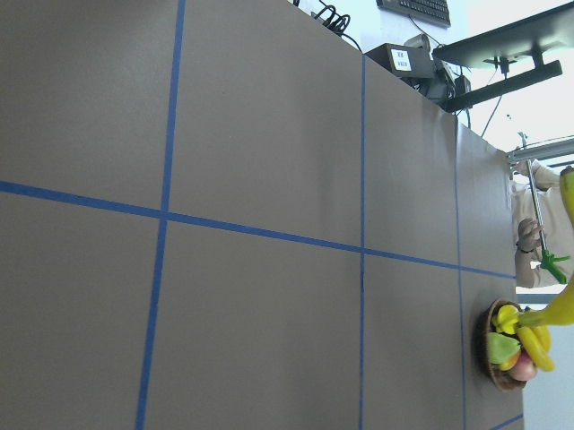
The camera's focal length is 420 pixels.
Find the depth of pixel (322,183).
About 70.3 cm
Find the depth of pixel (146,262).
About 47.2 cm
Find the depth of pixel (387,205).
About 83.4 cm
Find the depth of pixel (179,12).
About 54.4 cm
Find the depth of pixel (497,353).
About 100.2 cm
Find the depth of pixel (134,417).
About 44.2 cm
